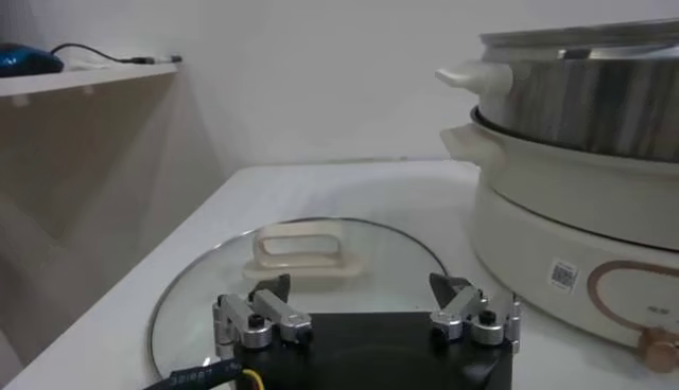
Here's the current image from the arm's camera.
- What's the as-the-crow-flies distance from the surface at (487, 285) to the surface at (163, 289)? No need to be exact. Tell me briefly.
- approx 33 cm
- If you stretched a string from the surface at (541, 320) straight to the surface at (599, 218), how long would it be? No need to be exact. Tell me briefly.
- roughly 11 cm
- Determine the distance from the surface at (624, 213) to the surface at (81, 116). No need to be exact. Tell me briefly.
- Roughly 85 cm.
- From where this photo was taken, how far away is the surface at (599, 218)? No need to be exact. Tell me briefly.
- The depth is 23 cm.
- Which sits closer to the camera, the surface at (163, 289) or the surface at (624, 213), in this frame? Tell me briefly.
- The surface at (624, 213), by the look of it.
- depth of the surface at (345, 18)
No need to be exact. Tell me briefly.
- Roughly 59 cm.
